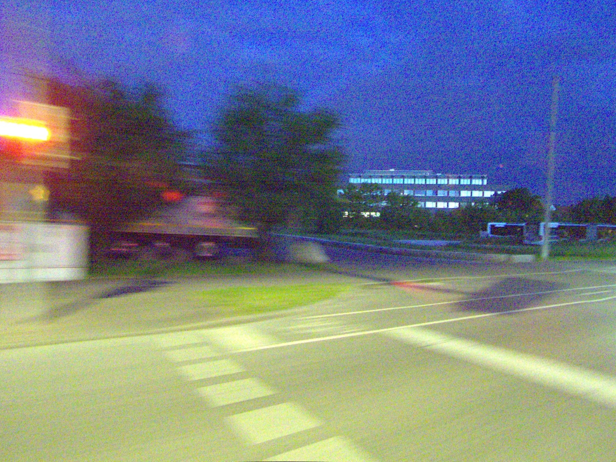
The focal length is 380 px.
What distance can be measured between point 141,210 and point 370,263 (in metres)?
10.2

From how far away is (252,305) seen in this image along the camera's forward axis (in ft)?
25.6

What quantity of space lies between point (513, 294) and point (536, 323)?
153 inches

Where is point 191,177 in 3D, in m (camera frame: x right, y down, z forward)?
(-3.51, -1.54, 11.19)

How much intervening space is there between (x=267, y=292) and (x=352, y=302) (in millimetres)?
2086

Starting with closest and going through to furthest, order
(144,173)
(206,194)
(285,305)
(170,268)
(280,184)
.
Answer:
1. (285,305)
2. (144,173)
3. (170,268)
4. (206,194)
5. (280,184)

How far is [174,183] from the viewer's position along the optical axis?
39.6 feet

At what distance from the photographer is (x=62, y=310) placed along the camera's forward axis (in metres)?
7.19

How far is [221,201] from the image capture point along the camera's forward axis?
46.0 ft

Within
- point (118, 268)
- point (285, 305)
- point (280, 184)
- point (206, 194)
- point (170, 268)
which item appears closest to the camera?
point (285, 305)

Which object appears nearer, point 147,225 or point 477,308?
point 477,308

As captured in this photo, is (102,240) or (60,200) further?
(102,240)

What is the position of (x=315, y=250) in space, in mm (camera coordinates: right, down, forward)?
(289, 728, 15084)

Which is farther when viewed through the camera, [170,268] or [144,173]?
[170,268]

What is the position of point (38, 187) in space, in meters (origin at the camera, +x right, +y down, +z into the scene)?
(-8.35, -1.30, 11.31)

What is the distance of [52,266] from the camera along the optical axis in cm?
925

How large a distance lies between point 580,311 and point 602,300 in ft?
6.77

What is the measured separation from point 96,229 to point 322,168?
7937 mm

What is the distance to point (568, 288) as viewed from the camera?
39.8 feet

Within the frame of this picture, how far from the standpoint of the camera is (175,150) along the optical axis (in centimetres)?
1057

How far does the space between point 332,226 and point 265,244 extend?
50879 mm

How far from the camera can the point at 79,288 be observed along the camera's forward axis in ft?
30.4

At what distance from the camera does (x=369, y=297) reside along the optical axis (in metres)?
10.1
